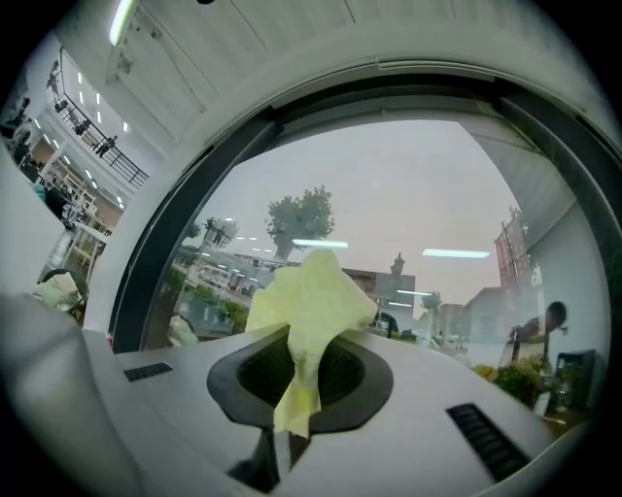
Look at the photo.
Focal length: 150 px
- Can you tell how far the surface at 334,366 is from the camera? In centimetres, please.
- ~6.5 cm
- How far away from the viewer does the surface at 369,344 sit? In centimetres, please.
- ~6.5 cm
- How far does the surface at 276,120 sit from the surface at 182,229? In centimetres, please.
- ~105.7 cm
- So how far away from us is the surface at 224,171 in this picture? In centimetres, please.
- ~69.0 cm
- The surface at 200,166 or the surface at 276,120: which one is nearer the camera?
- the surface at 200,166
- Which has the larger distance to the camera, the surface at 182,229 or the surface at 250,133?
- the surface at 250,133
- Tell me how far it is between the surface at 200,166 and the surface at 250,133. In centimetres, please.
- ~45.1 cm
